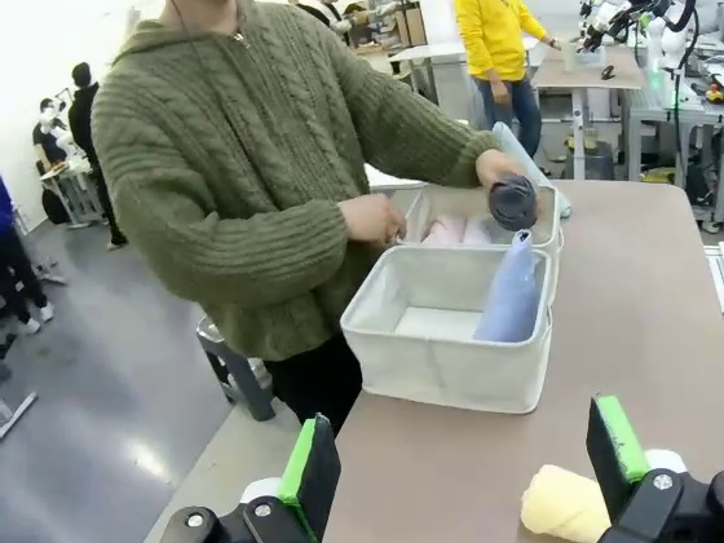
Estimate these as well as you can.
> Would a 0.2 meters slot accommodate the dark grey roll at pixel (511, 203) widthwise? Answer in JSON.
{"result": true}
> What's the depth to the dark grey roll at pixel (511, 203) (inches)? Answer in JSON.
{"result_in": 32.7}
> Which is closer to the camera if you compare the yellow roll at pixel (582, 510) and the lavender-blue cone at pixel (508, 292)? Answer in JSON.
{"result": "yellow roll"}
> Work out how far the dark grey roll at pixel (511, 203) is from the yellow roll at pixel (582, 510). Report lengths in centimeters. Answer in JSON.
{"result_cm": 55.0}
